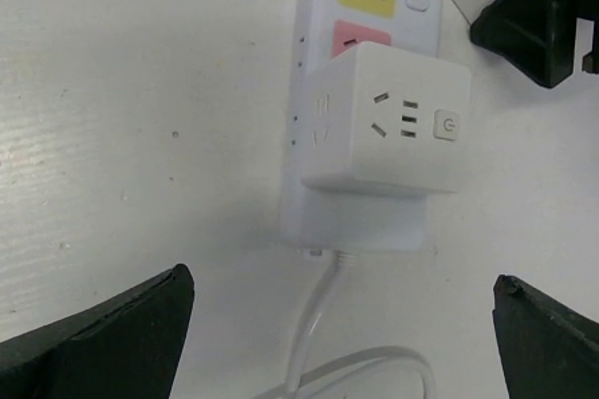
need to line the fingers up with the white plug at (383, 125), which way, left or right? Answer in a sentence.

To grasp the white plug at (383, 125), the jaws have to slide right.

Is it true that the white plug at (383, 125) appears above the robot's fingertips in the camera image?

Yes.

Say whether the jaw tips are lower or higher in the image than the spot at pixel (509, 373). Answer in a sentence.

The jaw tips are higher in the image.

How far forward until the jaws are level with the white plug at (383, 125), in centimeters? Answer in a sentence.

Ignoring sideways offset, the white plug at (383, 125) is ahead of the fingertips along the gripper's axis by 9 centimeters.

